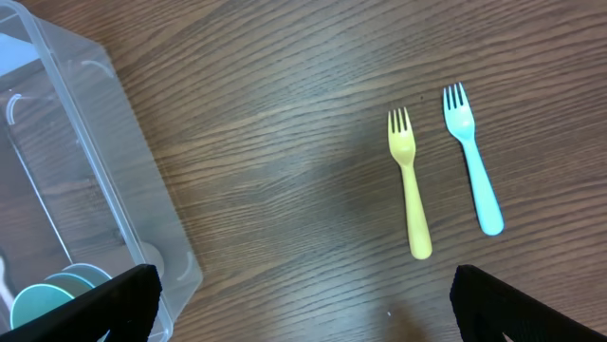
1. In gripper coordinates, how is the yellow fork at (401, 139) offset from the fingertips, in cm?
10.0 cm right, 2.9 cm down, 22.3 cm forward.
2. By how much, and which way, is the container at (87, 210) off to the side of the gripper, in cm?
26.1 cm left.
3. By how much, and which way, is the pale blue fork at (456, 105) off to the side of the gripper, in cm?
15.1 cm right.
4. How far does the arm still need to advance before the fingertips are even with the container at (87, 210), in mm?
244 mm.
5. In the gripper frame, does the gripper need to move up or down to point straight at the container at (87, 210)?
Down.
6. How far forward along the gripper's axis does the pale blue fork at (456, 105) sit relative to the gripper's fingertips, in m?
0.227 m.
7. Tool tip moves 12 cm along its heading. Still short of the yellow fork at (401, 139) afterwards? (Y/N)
Y.
